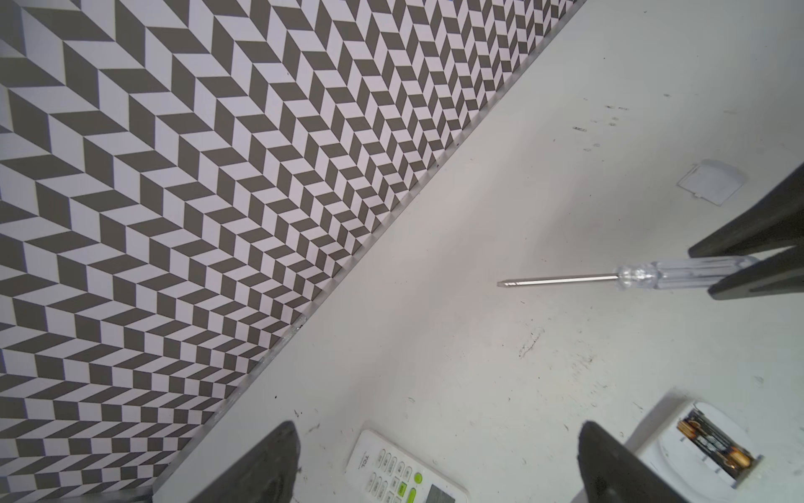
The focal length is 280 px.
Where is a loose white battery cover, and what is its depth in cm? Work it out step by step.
Pixel: (713, 180)
Edges: (700, 199), (724, 162)
Apparent size = sqrt((724 - 700)^2 + (199 - 162)^2) = 44 px
True size: about 5.3 cm
Distance = focal length * true size / apparent size = 280 * 5.3 / 44 = 33.7 cm
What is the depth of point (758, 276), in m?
0.13
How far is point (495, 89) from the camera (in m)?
0.52
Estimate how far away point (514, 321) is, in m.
0.34
